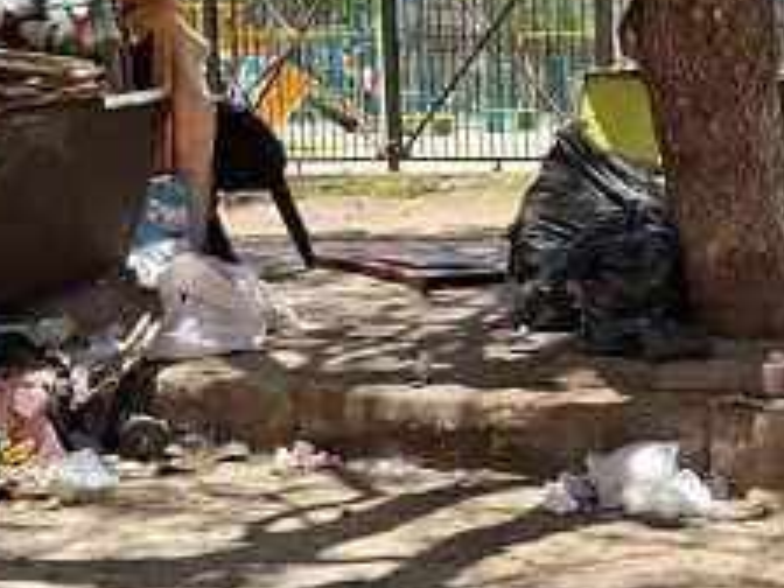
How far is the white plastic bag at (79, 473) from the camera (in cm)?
626.6
